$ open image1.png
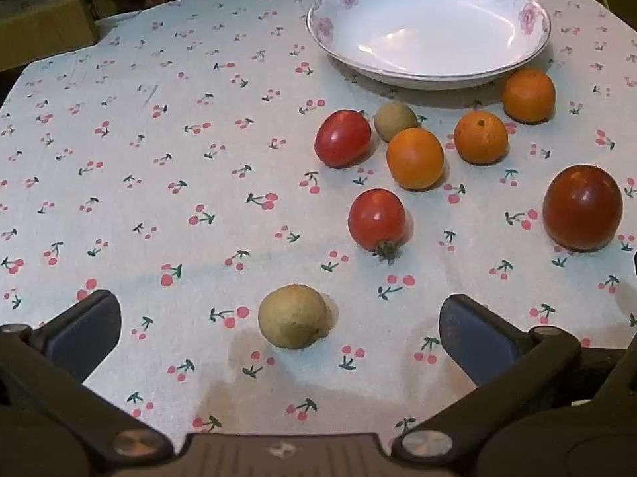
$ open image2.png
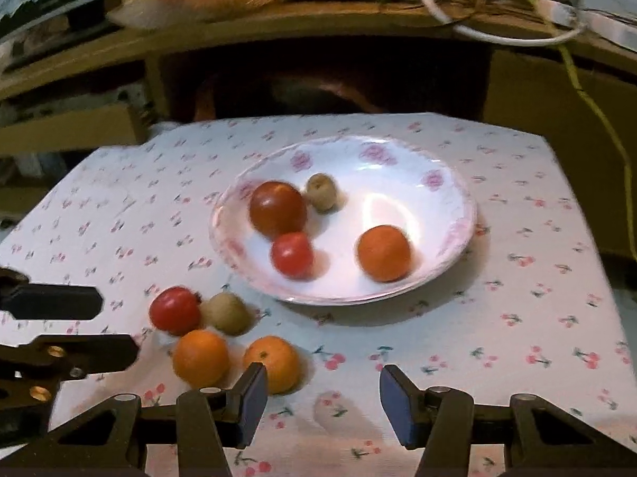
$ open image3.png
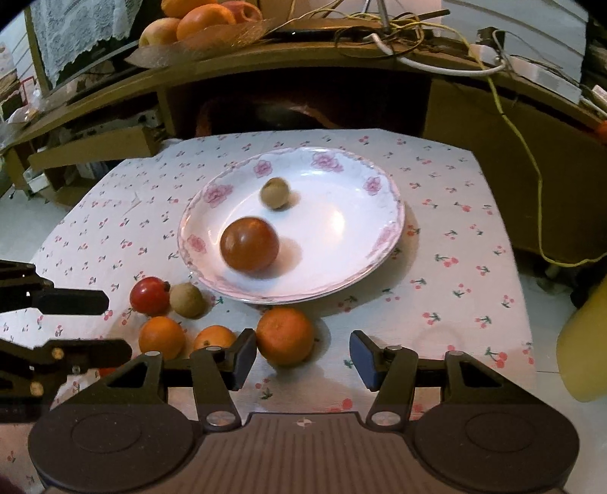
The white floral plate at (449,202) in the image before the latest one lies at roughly 27 cm from the camera.
